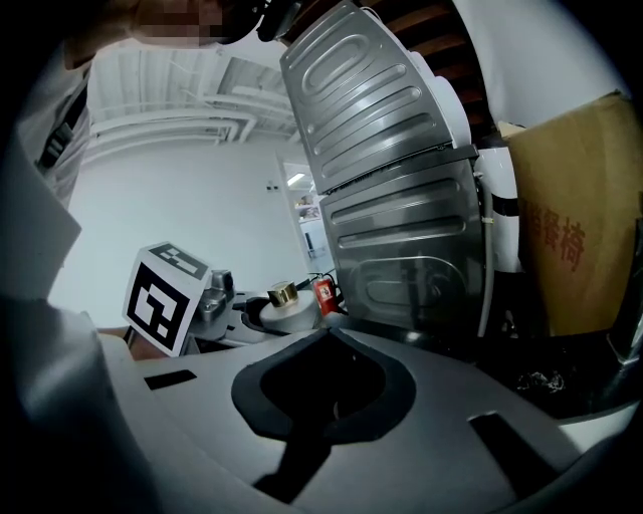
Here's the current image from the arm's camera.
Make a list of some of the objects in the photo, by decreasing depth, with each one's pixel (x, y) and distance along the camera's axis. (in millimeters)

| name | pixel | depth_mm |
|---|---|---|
| red fire extinguisher | [324, 288] | 945 |
| silver metal panel | [405, 238] | 398 |
| white cylinder | [302, 314] | 136 |

